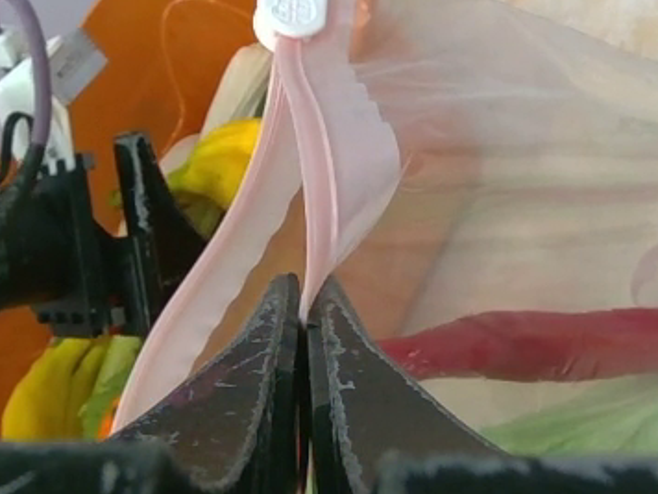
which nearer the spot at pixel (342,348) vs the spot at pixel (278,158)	spot at pixel (342,348)
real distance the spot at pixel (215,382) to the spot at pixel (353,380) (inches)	0.6
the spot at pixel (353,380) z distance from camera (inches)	3.8
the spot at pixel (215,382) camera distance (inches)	3.8
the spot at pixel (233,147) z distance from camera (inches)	18.6
